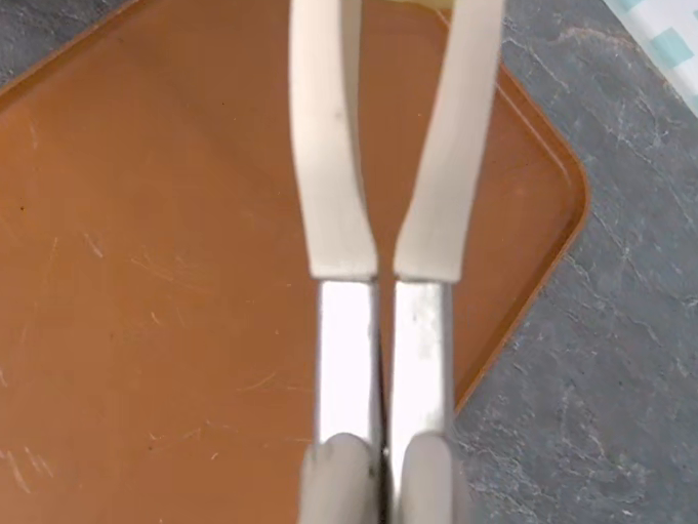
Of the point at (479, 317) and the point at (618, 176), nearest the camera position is the point at (479, 317).
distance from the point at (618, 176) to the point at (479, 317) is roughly 16.2 cm
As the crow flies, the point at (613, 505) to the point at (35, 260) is 35.8 cm.
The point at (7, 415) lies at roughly 31.4 cm from the camera.
